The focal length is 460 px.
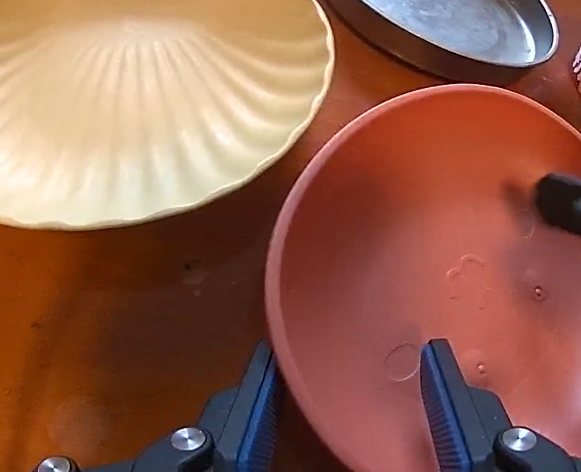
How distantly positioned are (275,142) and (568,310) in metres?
0.12

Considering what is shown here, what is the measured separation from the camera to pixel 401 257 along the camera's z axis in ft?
0.49

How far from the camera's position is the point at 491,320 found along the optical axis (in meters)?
0.15

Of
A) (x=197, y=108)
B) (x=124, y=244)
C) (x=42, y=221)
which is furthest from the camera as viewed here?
(x=197, y=108)

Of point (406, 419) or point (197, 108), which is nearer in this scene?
point (406, 419)

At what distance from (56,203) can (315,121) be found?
99 millimetres

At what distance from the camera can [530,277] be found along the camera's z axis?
152mm

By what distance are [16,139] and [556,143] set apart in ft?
0.66

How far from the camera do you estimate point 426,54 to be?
0.580 feet

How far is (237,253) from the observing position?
0.475 feet

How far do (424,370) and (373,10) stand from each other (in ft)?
0.47

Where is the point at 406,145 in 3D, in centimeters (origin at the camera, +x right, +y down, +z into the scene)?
(3.9, -3.1, 15.1)

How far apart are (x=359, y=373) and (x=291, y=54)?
4.53 inches

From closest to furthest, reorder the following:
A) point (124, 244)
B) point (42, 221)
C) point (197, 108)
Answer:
1. point (42, 221)
2. point (124, 244)
3. point (197, 108)

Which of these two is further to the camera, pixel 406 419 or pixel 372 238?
pixel 372 238

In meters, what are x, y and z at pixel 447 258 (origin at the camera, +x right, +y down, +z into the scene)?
(0.054, 0.008, 0.153)

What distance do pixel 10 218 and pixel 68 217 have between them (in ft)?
0.06

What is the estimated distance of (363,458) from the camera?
0.11m

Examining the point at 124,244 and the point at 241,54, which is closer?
the point at 124,244

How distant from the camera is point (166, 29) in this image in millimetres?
171

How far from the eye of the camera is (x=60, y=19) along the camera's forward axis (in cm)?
16.1

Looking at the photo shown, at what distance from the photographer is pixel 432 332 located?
14.1 centimetres

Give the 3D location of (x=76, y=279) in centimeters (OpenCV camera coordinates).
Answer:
(-6.7, 1.3, 13.2)
